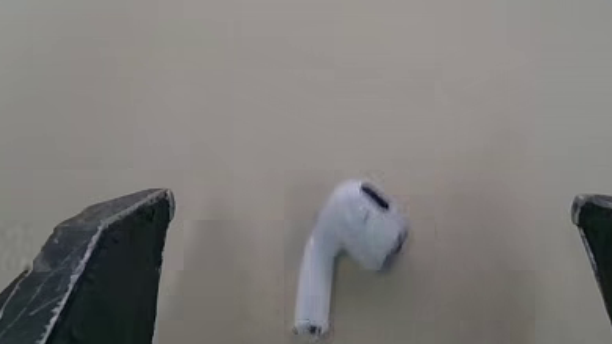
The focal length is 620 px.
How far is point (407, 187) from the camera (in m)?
0.12
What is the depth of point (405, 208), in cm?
12.1
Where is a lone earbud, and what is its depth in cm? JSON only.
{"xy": [349, 247], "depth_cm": 11.6}
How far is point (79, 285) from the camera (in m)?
0.07
